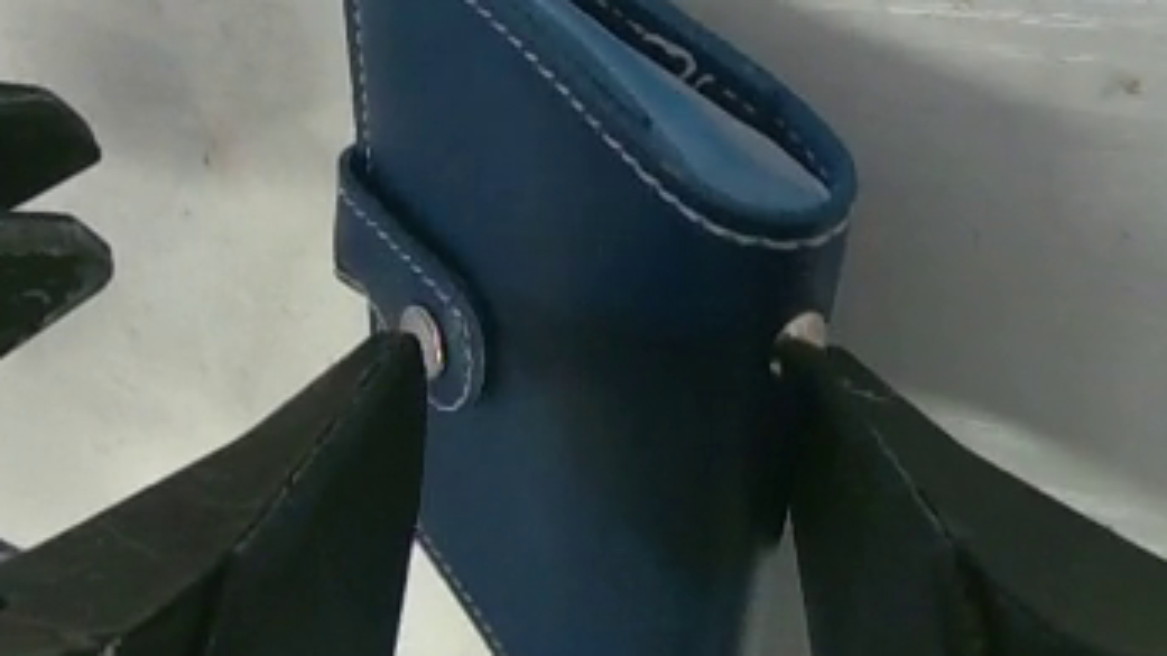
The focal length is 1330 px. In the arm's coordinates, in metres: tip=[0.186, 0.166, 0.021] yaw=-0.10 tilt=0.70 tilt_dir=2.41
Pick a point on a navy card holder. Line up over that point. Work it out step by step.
Navy card holder: at (586, 200)
Spot straight below the gripper: (602, 364)
Offset right in the image ≈ 0.000 m
Offset up in the image ≈ 0.022 m
Image right, in the arm's axes = (cos(yaw), sin(yaw)) = (cos(-0.10), sin(-0.10)) = (0.995, -0.100)
Image up, in the arm's axes = (-sin(yaw), cos(yaw)) = (0.100, 0.995)
Move = offset right × image right + offset up × image up = 0.000 × (0.995, -0.100) + 0.022 × (0.100, 0.995) = (0.002, 0.022) m
New position = tip + move = (0.186, 0.166) + (0.002, 0.022) = (0.188, 0.188) m
Distance to move = √(0.002² + 0.022²) = 0.022 m
Lined up before the move (within 0.02 m)? 0.022 ≥ 0.02, so no
